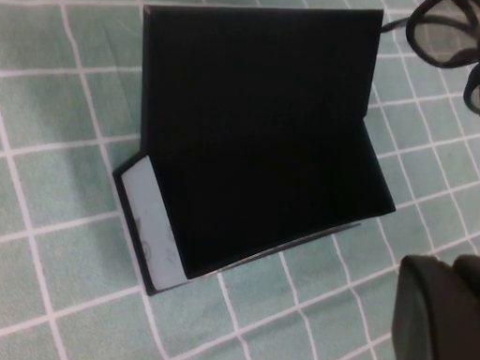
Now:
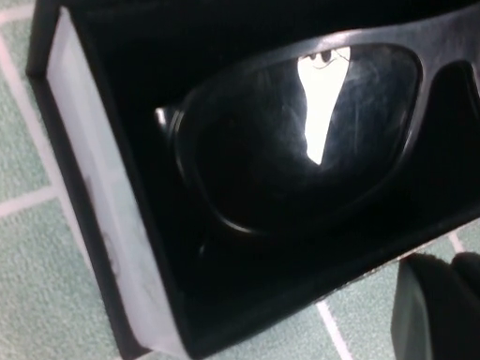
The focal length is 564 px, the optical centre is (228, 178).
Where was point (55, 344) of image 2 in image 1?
[114, 274]
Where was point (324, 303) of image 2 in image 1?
[222, 281]
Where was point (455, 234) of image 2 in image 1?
[284, 260]
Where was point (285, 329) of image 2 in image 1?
[205, 289]
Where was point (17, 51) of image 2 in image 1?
[110, 155]
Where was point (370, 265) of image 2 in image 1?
[243, 252]
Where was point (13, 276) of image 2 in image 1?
[101, 244]
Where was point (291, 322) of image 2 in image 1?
[208, 287]
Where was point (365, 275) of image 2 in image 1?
[241, 255]
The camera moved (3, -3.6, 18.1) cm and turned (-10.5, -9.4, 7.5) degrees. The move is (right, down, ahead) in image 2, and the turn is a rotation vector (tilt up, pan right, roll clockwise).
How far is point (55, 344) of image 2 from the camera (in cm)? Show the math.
Same point in image 1: (114, 274)
Lens distortion: small
Corrected for the turn = (114, 274) rotated by (10.5, 9.4, -7.5) degrees = (215, 177)
Shift in y = 177 - 344 = -167 px
Pixels from centre = 177 - 178 = -1 px
Depth = (focal length * move down - pixels from centre * move ahead) / shift = (564 * (-3.6) - (-1) * 18.1) / (-167) = (-2030.4 - (-18.1)) / (-167) = -2012.3 / (-167) = 12.0 cm
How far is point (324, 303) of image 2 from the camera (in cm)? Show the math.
Same point in image 1: (222, 281)
Lens distortion: small
Corrected for the turn = (222, 281) rotated by (10.5, 9.4, -7.5) degrees = (321, 171)
Shift in y = 171 - 303 = -132 px
Pixels from centre = 171 - 178 = -7 px
Depth = (focal length * move down - pixels from centre * move ahead) / shift = (564 * (-3.6) - (-7) * 18.1) / (-132) = (-2030.4 - (-126.7)) / (-132) = -1903.7 / (-132) = 14.4 cm
